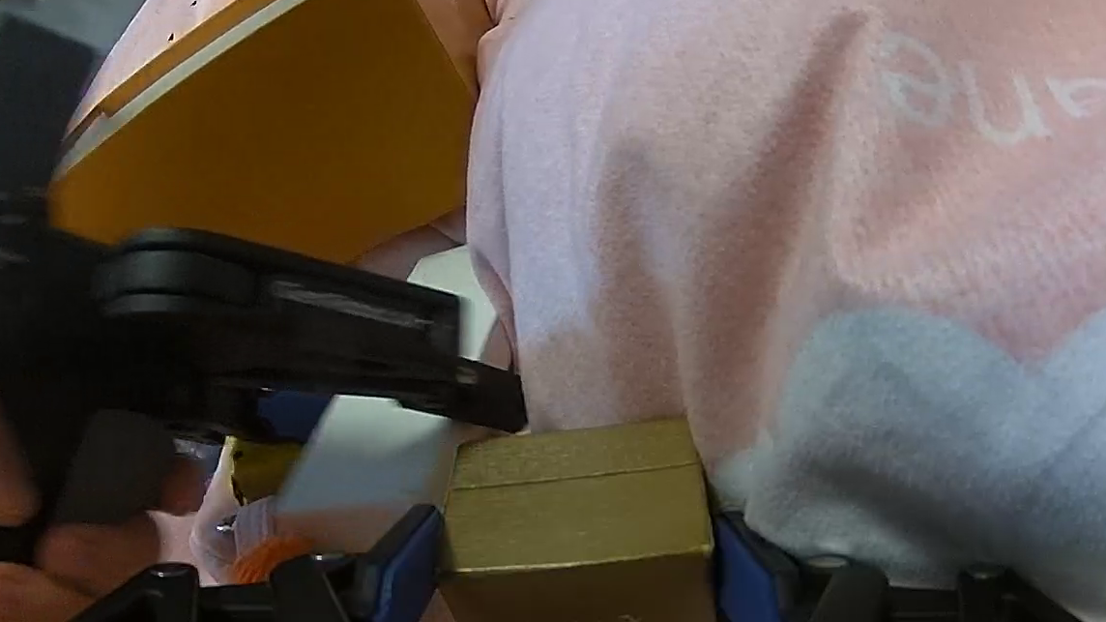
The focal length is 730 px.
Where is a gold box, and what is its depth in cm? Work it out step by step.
Position in the image: (579, 594)
Opposite edges: (443, 581), (711, 553)
Span in the image = √((711 − 443)² + (581 − 553)²) = 269 px
Actual span ≈ 4.6 cm
Distance = focal length × actual span / span in the image = 730 × 4.6 / 269 = 12.5 cm
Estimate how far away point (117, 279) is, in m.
0.127
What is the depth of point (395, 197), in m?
0.317
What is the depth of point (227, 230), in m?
0.312
